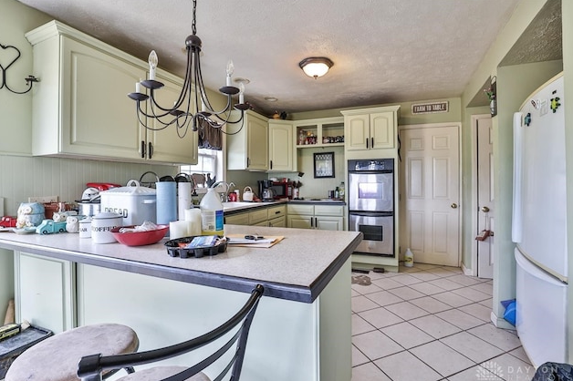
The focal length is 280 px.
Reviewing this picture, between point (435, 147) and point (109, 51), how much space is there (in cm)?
399

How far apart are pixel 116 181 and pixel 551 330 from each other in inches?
124

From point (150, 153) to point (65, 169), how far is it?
59 cm

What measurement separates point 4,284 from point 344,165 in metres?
3.92

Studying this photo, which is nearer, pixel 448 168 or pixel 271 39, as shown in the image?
pixel 271 39

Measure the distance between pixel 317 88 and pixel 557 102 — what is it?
8.26 ft

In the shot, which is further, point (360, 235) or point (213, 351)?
point (360, 235)

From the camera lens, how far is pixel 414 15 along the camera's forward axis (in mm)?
2008

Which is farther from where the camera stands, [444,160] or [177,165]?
[444,160]

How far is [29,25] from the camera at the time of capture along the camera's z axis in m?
1.86

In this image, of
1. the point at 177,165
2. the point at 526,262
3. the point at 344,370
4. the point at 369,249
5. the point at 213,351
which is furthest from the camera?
the point at 369,249

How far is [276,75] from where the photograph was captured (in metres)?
3.09

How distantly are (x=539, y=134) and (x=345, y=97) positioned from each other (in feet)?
8.51

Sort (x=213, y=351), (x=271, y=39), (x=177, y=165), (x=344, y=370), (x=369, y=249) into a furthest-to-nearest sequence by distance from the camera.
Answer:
(x=369, y=249)
(x=177, y=165)
(x=271, y=39)
(x=344, y=370)
(x=213, y=351)

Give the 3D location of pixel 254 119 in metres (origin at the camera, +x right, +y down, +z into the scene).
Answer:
(-0.46, -0.99, 3.88)

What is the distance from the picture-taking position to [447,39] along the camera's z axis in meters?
2.35

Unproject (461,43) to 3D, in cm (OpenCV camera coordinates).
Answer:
(152, -128, 241)

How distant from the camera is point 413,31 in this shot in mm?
2221

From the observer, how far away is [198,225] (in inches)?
52.1

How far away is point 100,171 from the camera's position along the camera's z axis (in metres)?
2.29

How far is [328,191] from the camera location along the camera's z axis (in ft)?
14.9

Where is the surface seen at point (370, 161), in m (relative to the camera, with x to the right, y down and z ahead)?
(1.14, -0.39, 3.74)

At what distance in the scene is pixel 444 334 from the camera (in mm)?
2184
